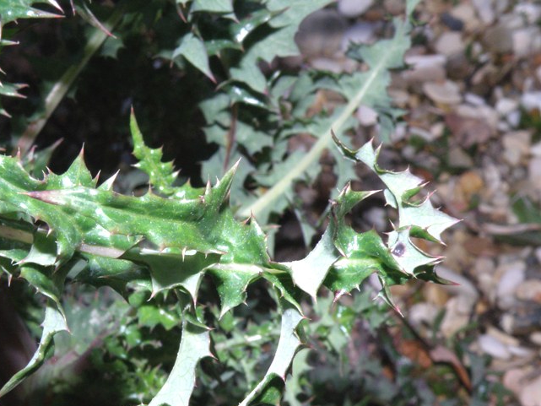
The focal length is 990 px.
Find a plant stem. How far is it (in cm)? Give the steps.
Position in the image: (65, 85)
Endpoints: (18, 151), (117, 9)
Apparent span = sqrt((117 - 18)^2 + (151 - 9)^2) = 173 px
Physical span ≈ 6.9 cm
Depth = focal length * physical span / apparent span = 990 * 6.9 / 173 = 39.5 cm
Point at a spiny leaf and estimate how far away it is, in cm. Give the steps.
Position in the image: (333, 121)
Endpoints: (239, 214), (409, 22)
Apparent span = sqrt((409 - 239)^2 + (214 - 22)^2) = 256 px
Physical span ≈ 11.0 cm
Depth = focal length * physical span / apparent span = 990 * 11.0 / 256 = 42.5 cm
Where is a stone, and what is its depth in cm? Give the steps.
Position in the image: (321, 34)
Endpoints: (300, 51), (341, 16)
Apparent span = sqrt((341 - 300)^2 + (51 - 16)^2) = 54 px
Physical span ≈ 3.4 cm
Depth = focal length * physical span / apparent span = 990 * 3.4 / 54 = 62.3 cm
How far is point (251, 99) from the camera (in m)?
0.40
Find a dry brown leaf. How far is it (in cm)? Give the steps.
Position in the image: (451, 361)
Endpoints: (435, 347), (471, 386)
Apparent span = sqrt((471 - 435)^2 + (386 - 347)^2) = 53 px
Physical span ≈ 2.7 cm
Depth = focal length * physical span / apparent span = 990 * 2.7 / 53 = 50.4 cm
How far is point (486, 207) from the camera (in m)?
0.57
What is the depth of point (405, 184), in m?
0.28
